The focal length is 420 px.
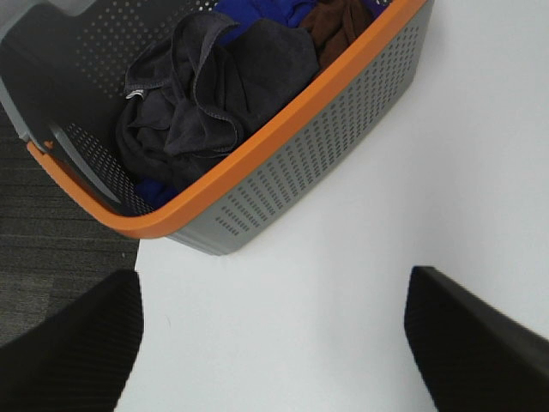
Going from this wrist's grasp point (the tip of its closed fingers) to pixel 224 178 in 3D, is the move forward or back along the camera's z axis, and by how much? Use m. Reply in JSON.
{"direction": "forward", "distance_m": 0.177}

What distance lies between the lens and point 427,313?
0.107 m

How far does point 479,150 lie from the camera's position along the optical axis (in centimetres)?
46.1

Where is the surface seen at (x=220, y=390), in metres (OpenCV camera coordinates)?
(-0.052, 0.205, 0.431)

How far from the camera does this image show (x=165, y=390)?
1.450ft

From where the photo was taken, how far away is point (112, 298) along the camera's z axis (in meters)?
0.100

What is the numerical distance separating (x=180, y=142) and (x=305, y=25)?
0.197 meters

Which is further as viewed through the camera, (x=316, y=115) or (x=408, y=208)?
(x=408, y=208)

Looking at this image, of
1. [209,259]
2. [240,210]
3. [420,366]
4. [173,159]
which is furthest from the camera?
[209,259]

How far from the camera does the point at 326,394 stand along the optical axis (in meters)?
0.410

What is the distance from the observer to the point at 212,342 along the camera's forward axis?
17.69 inches

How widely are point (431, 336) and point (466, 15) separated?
524 mm

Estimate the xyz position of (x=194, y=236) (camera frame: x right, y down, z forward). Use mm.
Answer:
(-67, 42, 361)

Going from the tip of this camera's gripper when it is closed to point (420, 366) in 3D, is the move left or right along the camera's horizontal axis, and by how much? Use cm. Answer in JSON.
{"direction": "right", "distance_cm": 3.9}

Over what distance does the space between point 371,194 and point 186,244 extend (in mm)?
209

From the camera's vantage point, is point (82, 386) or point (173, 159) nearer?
point (82, 386)

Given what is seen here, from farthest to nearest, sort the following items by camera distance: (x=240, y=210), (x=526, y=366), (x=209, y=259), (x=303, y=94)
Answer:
(x=209, y=259) → (x=240, y=210) → (x=303, y=94) → (x=526, y=366)

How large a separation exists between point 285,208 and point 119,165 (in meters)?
0.203

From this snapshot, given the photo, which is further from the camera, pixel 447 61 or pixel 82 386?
pixel 447 61

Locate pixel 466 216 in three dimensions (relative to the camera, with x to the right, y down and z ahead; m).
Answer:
(0.199, 0.030, 0.440)

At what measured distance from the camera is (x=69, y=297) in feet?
4.673

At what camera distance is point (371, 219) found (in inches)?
18.07

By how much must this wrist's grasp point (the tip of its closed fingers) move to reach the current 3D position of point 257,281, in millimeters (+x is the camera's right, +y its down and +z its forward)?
(-16, 71, 340)

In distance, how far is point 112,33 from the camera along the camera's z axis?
46.6 centimetres

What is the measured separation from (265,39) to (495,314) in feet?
1.268

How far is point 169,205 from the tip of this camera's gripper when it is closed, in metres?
0.186

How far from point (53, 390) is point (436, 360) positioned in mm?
83
